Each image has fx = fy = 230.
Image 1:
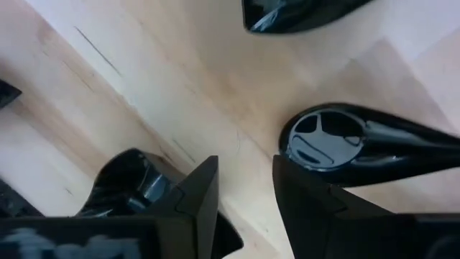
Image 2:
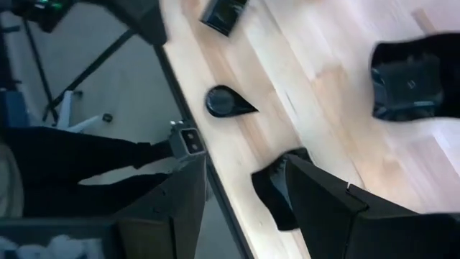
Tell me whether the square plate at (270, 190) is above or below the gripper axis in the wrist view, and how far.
down: 13.3 centimetres
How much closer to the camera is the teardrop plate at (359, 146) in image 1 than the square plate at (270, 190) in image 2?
18.7 centimetres
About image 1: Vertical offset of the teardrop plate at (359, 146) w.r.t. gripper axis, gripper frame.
up: 0.1 centimetres
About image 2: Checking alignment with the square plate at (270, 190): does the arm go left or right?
right
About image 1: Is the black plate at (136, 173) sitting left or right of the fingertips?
left
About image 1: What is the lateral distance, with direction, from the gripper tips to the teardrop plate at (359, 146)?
right: 6.1 centimetres
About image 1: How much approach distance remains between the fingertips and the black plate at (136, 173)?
1.0 centimetres
